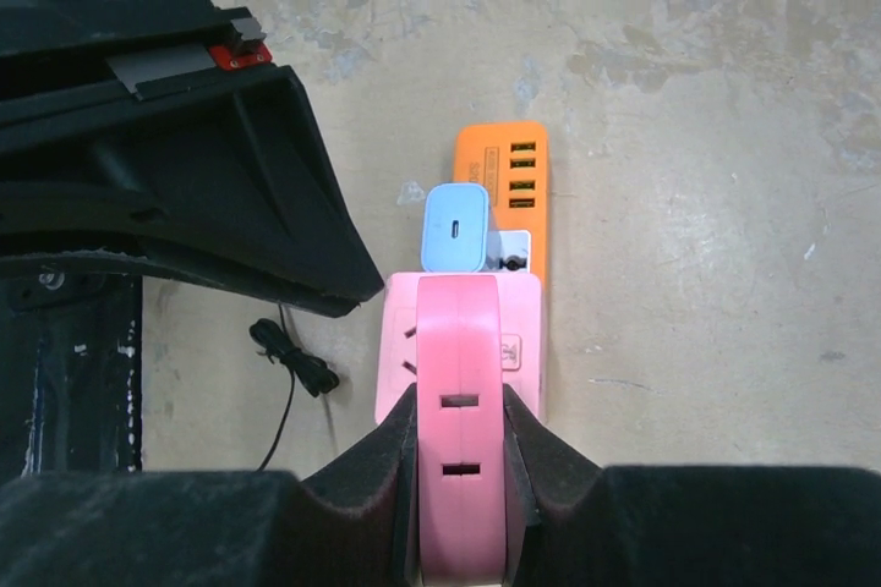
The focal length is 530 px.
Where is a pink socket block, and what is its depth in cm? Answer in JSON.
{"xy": [457, 305], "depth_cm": 10.3}
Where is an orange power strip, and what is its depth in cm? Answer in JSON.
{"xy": [499, 149], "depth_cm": 27.5}
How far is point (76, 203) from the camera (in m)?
0.122
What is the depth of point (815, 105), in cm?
28.4
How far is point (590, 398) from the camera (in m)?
0.266
